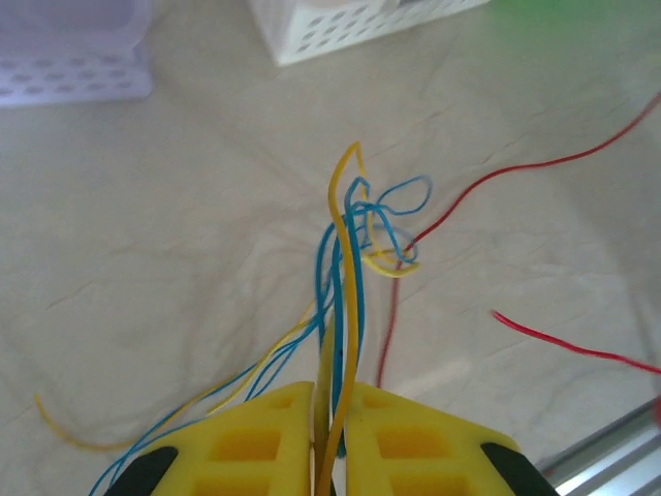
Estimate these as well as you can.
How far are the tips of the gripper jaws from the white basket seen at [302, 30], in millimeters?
214 mm
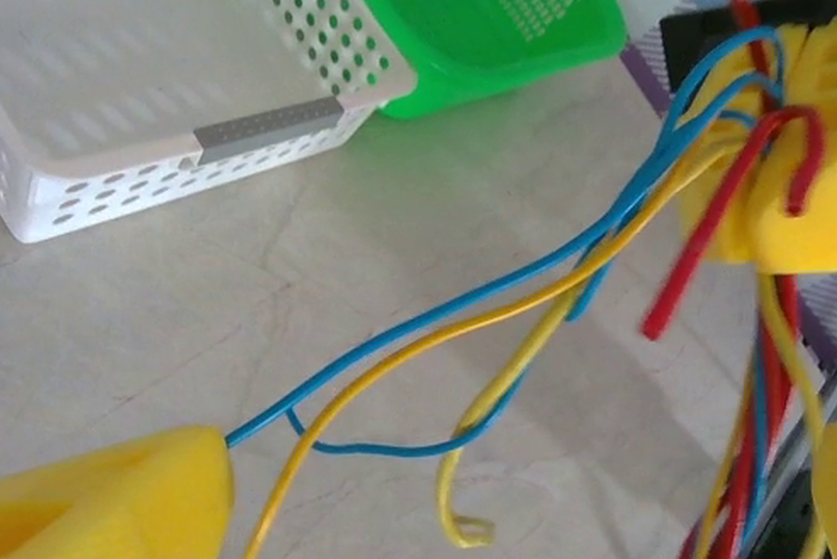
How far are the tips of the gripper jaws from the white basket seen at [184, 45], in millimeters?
391 mm
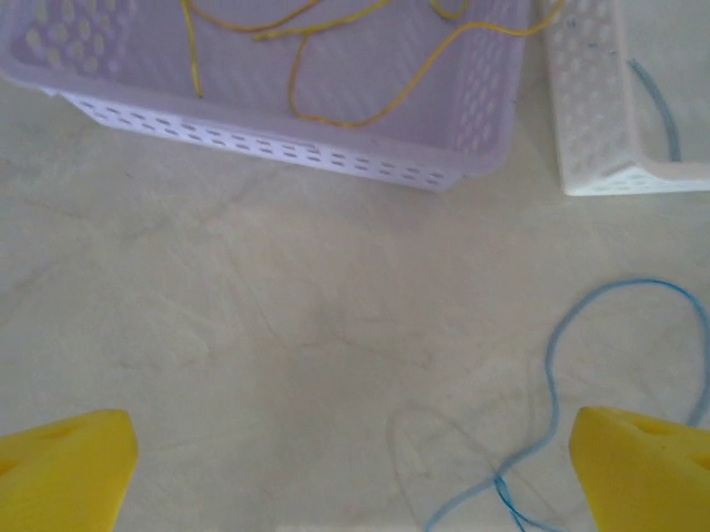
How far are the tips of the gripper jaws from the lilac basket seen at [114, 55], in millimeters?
304 mm
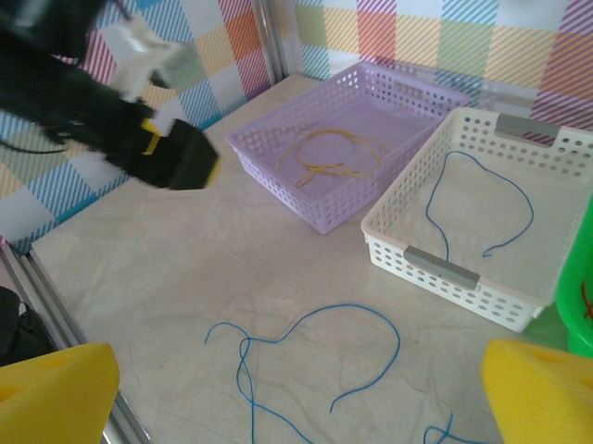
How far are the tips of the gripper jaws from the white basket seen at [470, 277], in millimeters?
330 mm
